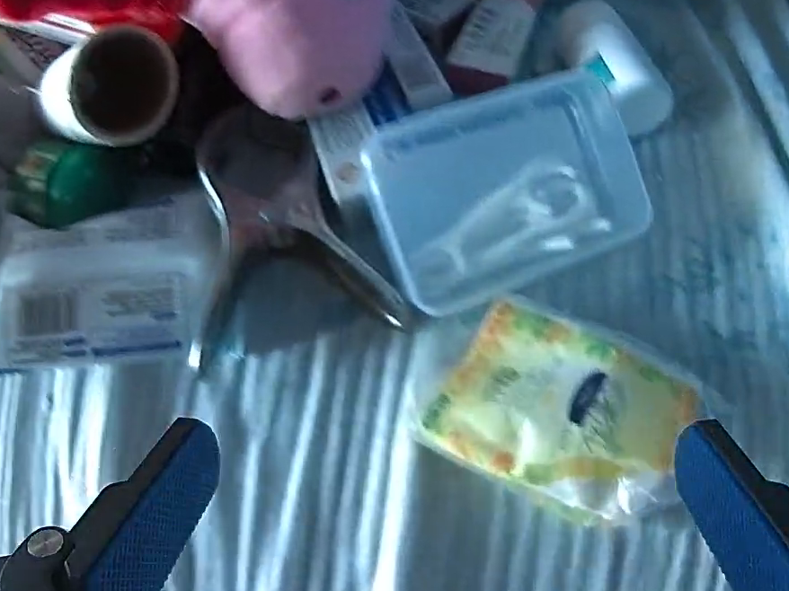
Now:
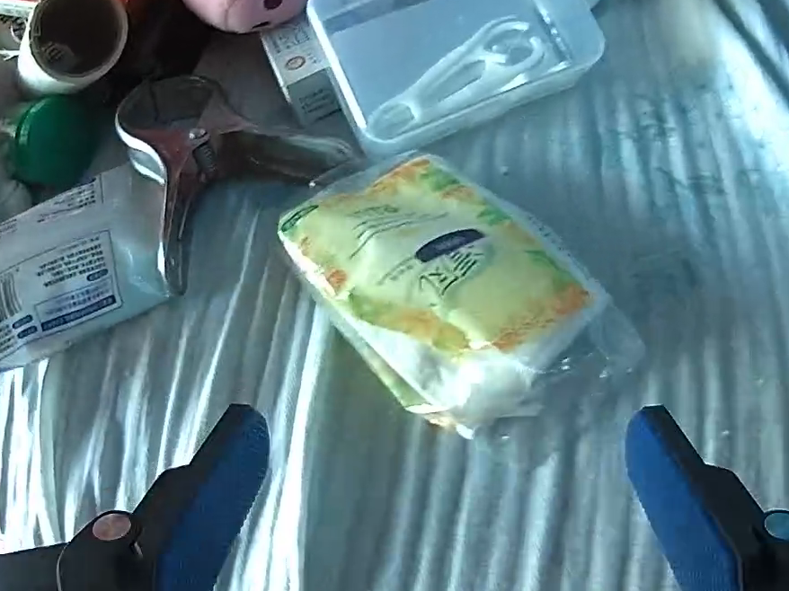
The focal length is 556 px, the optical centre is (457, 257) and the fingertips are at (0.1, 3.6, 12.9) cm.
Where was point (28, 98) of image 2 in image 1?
[48, 139]
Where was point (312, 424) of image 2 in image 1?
[397, 548]
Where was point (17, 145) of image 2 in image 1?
[47, 199]
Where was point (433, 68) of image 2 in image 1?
[477, 210]
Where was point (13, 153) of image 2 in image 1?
[40, 204]
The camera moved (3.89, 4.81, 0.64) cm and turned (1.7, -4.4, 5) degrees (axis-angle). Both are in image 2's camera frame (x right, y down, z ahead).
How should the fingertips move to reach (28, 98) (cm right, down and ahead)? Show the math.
Match in image 1: (48, 139)
Lens distortion: too large to triangulate
Estimated depth ≈ 20.0 cm
Right of the camera ≈ -20.7 cm
Down from the camera ≈ -7.7 cm
From the fingertips = (right, down, depth) - fingertips = (-20.7, -7.7, 20.0) - (0.1, 3.6, 12.9) = (-20.8, -11.3, 7.1) cm
Between the fingers? no
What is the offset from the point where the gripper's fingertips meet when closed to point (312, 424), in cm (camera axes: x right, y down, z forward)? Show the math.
Match in image 1: (397, 548)
Lens distortion: significant, but it mostly cancels in the depth
Without the rotation = (397, 548) rotated by (-1.7, 4.4, -5) degrees = (466, 571)
Disparity in x = 466 - 312 = 154 px
Pixels from centre = 466 - 457 = 9 px
Depth = (focal length * move right - pixels from centre * move ahead) / disparity = (556 * 3.89 - 9 * 0.64) / 154 = (2162.84 - 5.76) / 154 = 2157.08 / 154 = 14.0 cm
Right of the camera ≈ -3.9 cm
Down from the camera ≈ 4.5 cm
From the fingertips = (right, down, depth) - fingertips = (-3.9, 4.5, 14.0) - (0.1, 3.6, 12.9) = (-4.0, 0.9, 1.1) cm
Between the fingers? maybe
